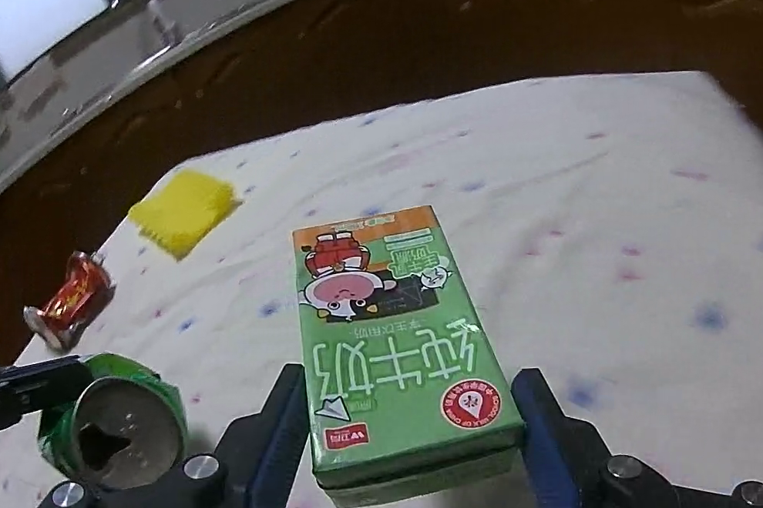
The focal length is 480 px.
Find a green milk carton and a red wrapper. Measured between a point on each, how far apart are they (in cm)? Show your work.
Green milk carton: at (413, 411), depth ≈ 10.0 cm
Red wrapper: at (88, 289), depth ≈ 37.7 cm
Gap in the image plane ≈ 30.5 cm
Depth gap = 37.7 - 10.0 = 27.7 cm
Total distance = √(gap in the image plane² + depth gap²) = √(30.5² + 27.7²) = 41.2 cm
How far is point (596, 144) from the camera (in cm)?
31.2
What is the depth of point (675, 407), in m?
0.164
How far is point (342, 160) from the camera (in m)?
0.428
